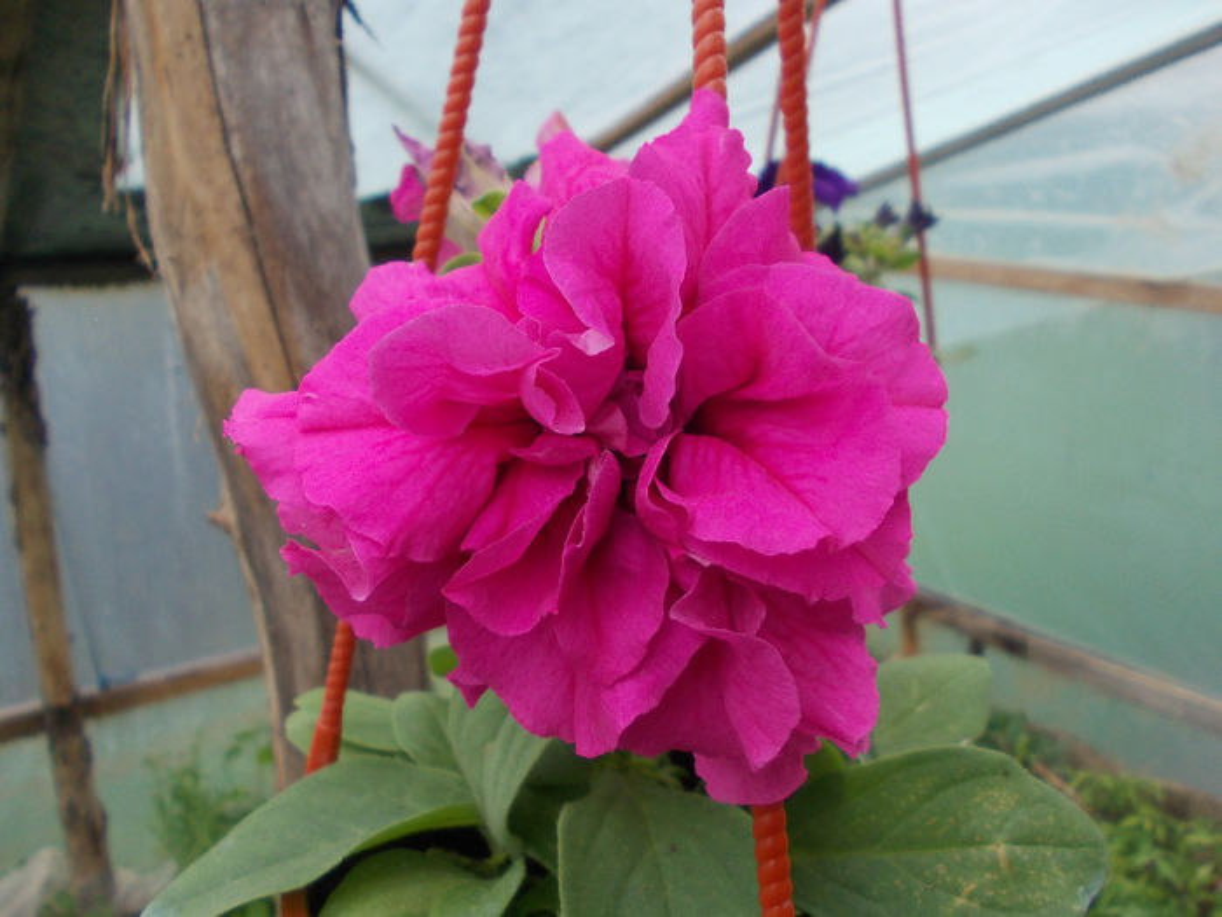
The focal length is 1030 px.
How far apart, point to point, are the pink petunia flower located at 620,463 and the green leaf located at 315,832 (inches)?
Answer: roughly 3.5 in
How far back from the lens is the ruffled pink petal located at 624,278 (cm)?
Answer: roughly 14.2 cm
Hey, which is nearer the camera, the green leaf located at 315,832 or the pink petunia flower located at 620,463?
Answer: the pink petunia flower
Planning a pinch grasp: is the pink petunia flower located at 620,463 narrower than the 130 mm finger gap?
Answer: yes
